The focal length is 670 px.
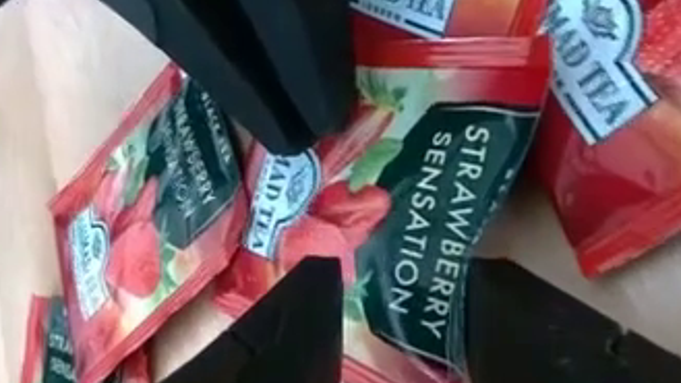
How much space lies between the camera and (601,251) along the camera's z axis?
0.285ft

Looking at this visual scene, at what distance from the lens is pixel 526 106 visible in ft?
0.333

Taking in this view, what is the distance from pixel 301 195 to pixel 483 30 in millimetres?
48

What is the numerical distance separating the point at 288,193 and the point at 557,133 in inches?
2.19

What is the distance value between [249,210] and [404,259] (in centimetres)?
4.3

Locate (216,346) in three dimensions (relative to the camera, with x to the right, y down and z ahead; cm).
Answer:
(-1.3, 1.6, 7.2)

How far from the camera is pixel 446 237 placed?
0.107 m

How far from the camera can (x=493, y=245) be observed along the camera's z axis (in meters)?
0.112

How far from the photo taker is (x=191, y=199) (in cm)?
15.7

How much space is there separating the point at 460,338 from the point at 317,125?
4.5 cm

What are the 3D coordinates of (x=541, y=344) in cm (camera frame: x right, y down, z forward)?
(2.2, 1.7, 7.5)

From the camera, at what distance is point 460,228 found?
106 millimetres

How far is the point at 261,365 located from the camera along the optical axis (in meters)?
0.068

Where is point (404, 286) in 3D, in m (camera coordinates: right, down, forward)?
(0.010, 0.015, 0.111)

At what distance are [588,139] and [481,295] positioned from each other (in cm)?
2.7

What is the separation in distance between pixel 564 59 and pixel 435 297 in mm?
42

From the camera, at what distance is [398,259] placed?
113 millimetres

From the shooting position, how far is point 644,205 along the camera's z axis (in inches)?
3.33
